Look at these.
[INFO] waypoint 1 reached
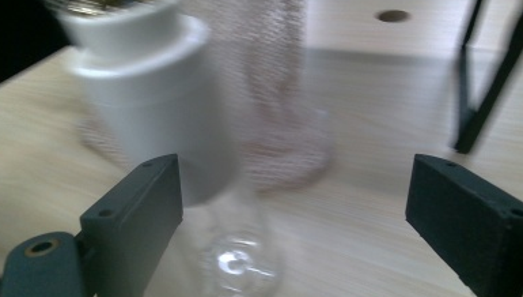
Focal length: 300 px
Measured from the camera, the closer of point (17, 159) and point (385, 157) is point (385, 157).
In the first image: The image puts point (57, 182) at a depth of 11.4 in.
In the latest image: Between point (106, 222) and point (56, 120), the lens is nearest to point (106, 222).
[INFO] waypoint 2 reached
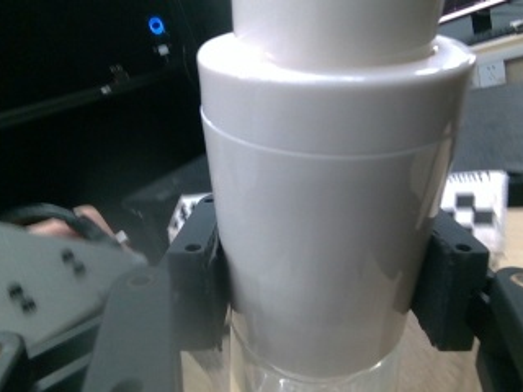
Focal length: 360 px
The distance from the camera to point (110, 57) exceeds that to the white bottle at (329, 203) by 54.0 in.
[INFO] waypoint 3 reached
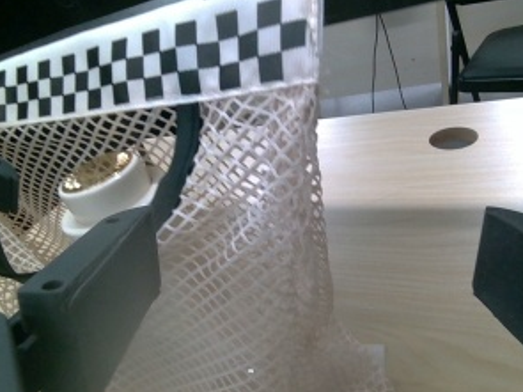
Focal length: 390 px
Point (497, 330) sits 8.8 in from the camera.
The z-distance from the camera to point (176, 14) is 5.3 in.
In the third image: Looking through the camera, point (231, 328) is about 6.1 in away.
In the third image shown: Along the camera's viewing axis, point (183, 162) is 5.2 in out.
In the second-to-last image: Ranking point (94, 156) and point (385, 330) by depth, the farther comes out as point (94, 156).
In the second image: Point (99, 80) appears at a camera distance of 54.8 in.
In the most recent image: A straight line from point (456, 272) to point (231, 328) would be 7.4 in long.
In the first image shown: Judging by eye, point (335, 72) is 14.2 in from the camera.
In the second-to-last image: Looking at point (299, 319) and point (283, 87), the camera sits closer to point (283, 87).
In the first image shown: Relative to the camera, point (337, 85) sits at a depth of 13.4 in.
